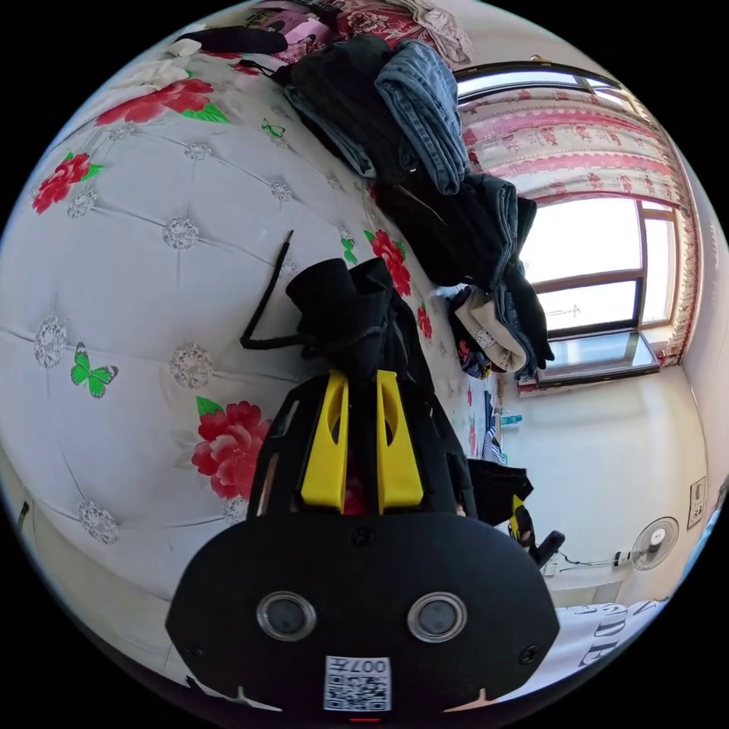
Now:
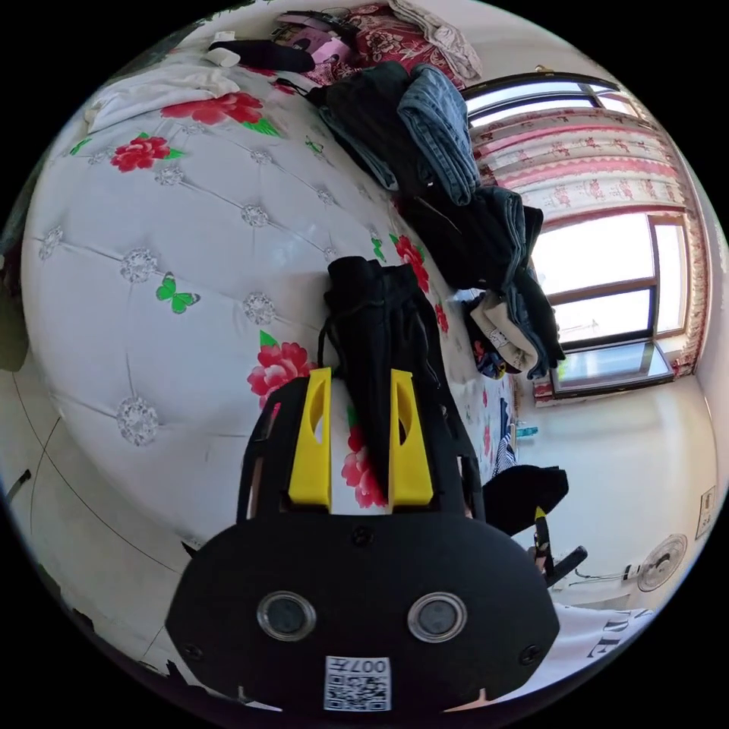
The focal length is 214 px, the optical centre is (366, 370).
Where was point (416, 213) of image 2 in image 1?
[396, 203]
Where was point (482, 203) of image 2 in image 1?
[472, 192]
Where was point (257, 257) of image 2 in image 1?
[183, 293]
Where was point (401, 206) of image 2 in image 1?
[378, 196]
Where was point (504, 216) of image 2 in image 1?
[496, 208]
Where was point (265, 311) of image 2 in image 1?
[199, 369]
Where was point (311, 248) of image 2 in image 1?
[259, 265]
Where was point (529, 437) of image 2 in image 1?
[513, 425]
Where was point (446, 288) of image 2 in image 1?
[428, 285]
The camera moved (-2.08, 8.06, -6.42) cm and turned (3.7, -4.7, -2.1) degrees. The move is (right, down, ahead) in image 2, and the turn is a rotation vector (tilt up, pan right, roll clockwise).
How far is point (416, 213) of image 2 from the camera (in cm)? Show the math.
Same point in image 1: (396, 203)
Lens distortion: too large to triangulate
Estimated depth ~ 61.5 cm
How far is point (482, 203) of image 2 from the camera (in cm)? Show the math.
Same point in image 1: (472, 192)
Lens distortion: too large to triangulate
Estimated depth ~ 55.2 cm
